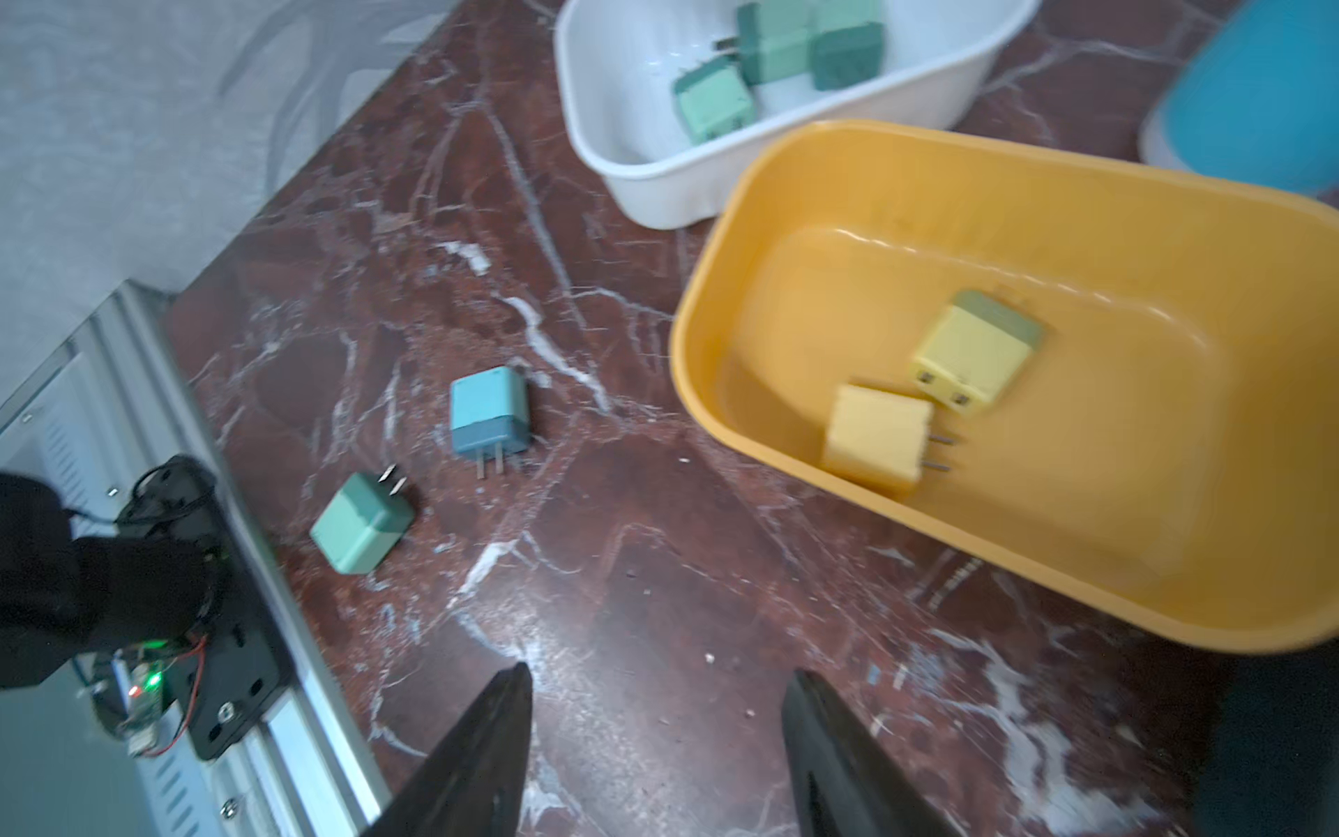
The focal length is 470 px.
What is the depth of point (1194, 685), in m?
0.20
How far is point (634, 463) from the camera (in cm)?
27.8
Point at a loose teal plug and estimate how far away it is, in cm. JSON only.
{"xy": [489, 420], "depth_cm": 27.8}
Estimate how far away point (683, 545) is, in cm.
25.9
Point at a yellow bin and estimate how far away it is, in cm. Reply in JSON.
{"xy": [1086, 508], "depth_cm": 21.6}
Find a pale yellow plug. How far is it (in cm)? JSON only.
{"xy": [877, 438], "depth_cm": 22.1}
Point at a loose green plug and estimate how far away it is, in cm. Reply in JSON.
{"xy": [360, 522], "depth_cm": 28.1}
